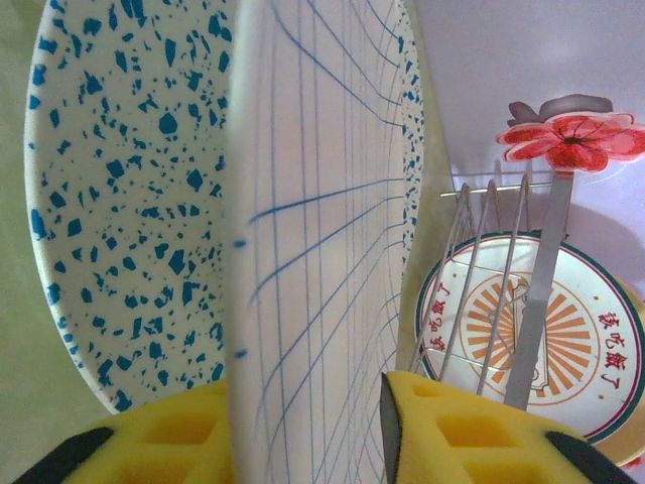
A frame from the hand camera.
Query: up or down in the picture so the gripper points at the speckled plate at (x=128, y=95)
Result: up
Query: What distance along the pointing axis separates the jaws from the patterned plate at (x=590, y=373), in meters? Just the number.
Result: 0.161
Query: how far left or right do the fingers have to go to be in line with the speckled plate at (x=128, y=95)
In meters, please. Just the number. Positive means right.
Result: -0.054
Query: For alignment with the patterned plate at (x=590, y=373), how should the TCP move across and up or down in its own frame, in meters? Just the number. Use signs: + is right and down.
Result: (0.212, 0.175)
Query: How far in front of the tool tip does the speckled plate at (x=128, y=95) sit along the gripper's pointing direction, ignoring sideways offset, in meters? Just the number.
Result: 0.042
